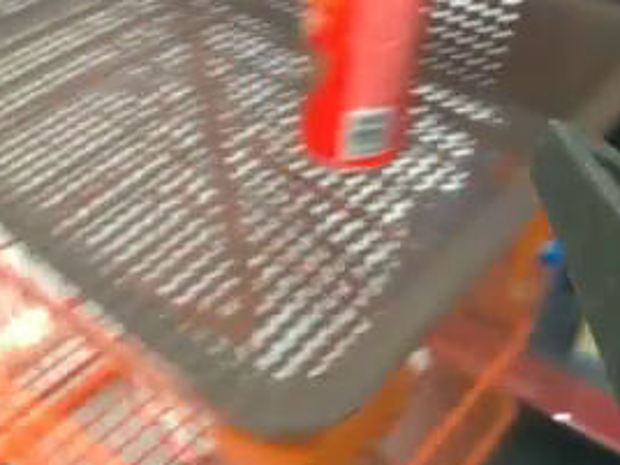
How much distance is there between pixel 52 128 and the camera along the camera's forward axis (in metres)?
0.47

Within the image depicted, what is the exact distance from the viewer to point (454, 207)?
44.7 centimetres

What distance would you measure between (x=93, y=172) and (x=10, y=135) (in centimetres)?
7.0

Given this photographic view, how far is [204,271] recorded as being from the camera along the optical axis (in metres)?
0.40

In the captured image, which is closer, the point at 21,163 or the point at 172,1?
the point at 21,163

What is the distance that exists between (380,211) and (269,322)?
0.10 metres

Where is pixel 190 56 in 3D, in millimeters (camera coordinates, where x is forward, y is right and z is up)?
(546, -88, 130)

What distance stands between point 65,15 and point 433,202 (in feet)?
1.09

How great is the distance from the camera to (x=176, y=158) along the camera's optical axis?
46.1cm

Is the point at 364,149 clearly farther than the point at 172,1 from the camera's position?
No

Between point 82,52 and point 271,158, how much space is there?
7.28 inches

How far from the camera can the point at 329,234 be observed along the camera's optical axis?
0.42 metres

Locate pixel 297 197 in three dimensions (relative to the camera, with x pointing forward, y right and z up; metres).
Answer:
(0.445, -0.009, 0.021)

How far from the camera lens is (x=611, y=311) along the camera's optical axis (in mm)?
117

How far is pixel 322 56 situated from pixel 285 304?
0.439ft

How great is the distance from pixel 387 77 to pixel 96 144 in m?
0.19

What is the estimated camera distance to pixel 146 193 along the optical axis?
0.44 m

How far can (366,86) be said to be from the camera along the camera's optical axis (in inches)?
16.38

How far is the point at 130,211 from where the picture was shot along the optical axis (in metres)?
0.42

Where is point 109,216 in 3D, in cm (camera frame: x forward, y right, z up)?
(42.0, -11.4, 0.9)
